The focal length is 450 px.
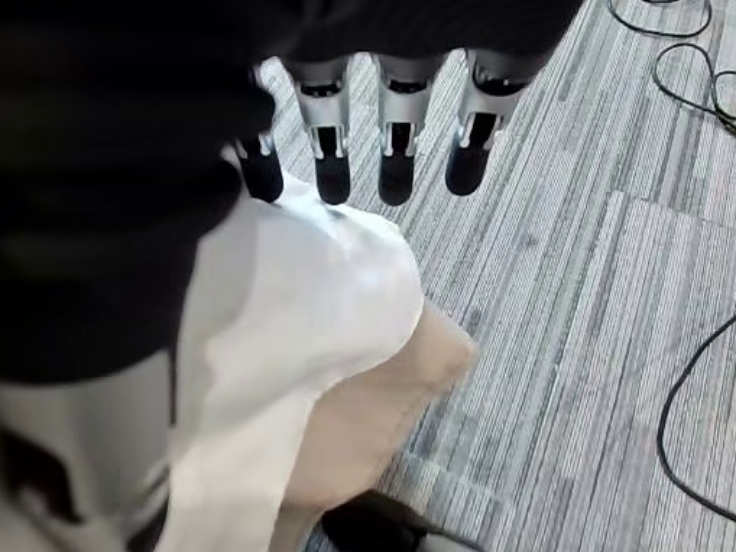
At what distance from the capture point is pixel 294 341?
119 millimetres

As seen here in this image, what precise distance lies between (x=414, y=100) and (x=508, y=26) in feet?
0.19

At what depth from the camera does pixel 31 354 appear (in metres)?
0.07

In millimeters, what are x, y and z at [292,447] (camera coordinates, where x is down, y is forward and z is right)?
(48, 125, -21)

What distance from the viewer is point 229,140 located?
0.215 feet

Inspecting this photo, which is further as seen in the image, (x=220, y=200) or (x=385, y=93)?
(x=385, y=93)

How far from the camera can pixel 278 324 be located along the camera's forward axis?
0.379ft

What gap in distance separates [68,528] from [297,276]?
2.67 inches

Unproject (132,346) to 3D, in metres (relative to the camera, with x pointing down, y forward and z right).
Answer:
(0.011, 0.072, -0.036)

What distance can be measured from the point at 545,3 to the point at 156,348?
0.08 meters

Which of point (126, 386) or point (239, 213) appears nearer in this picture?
point (126, 386)

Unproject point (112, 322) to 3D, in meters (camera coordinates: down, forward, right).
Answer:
(0.007, 0.068, -0.037)

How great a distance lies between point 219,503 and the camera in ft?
0.37

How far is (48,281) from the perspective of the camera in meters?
0.06

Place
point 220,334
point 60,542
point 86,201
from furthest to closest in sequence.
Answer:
point 220,334
point 60,542
point 86,201

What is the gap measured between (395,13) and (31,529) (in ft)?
0.34

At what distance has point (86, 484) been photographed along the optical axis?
0.253ft

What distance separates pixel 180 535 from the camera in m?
0.11

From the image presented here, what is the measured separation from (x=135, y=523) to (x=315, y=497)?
0.09 metres

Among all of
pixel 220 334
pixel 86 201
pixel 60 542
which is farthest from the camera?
pixel 220 334

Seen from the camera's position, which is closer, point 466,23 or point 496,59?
point 466,23

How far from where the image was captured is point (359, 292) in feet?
0.44

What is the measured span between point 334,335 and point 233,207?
60 mm
